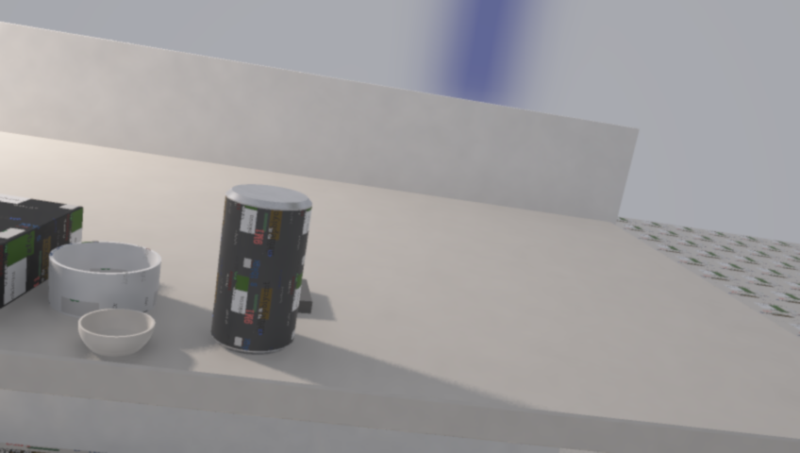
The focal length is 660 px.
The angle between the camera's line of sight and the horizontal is 13°.
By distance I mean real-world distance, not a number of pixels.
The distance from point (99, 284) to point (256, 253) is 13 centimetres.
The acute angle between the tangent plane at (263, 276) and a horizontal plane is 90°.
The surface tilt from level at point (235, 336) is 90°.
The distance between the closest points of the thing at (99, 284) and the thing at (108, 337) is 2 centimetres.
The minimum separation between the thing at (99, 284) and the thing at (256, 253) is 6 centimetres.
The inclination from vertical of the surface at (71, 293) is 2°.
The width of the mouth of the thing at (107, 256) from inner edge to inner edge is 8 centimetres.
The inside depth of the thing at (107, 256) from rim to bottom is 3 centimetres.
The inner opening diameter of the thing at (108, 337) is 5 centimetres.
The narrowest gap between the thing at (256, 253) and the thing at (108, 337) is 4 centimetres.
